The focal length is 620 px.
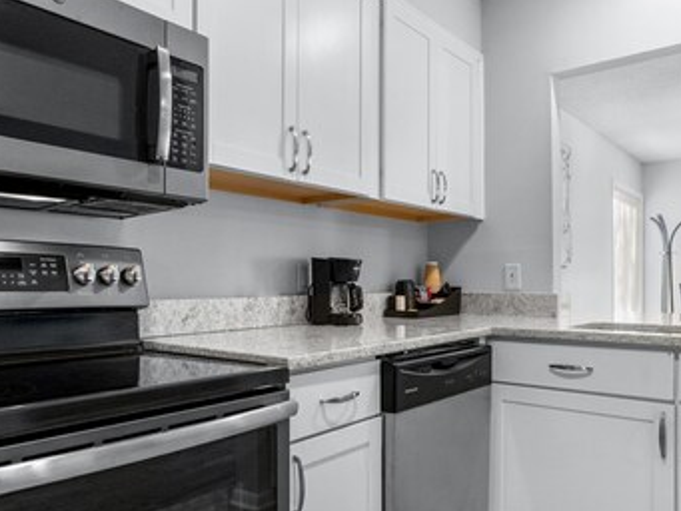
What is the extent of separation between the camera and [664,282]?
17.8 ft

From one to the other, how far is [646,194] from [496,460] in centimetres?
516

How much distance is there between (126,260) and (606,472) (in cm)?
158

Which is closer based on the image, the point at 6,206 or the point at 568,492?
the point at 6,206

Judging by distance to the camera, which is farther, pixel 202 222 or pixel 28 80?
pixel 202 222

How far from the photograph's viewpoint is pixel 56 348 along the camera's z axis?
4.70 ft

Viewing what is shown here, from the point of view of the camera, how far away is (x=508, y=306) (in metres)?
2.82

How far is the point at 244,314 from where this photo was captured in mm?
2018

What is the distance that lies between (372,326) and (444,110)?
101cm

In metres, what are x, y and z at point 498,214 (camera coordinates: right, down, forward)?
(0.73, -0.19, 2.88)

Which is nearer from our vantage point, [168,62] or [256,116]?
[168,62]

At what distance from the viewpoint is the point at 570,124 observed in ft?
14.5

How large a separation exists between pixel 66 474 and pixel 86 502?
0.08 m

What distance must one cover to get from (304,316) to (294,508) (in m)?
0.93

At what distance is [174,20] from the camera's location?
1527mm

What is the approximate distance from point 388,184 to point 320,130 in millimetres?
402

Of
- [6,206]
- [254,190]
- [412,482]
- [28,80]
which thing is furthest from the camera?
[254,190]

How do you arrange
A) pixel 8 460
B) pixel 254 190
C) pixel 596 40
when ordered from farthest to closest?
pixel 596 40 → pixel 254 190 → pixel 8 460

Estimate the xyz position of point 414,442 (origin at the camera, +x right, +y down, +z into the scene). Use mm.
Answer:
(208, 528, 1741)

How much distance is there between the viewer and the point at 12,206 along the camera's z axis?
4.80 ft

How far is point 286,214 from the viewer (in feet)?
7.32

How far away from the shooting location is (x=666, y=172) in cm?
636

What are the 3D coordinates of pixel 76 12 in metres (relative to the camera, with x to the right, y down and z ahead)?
(-0.52, -0.48, 1.25)
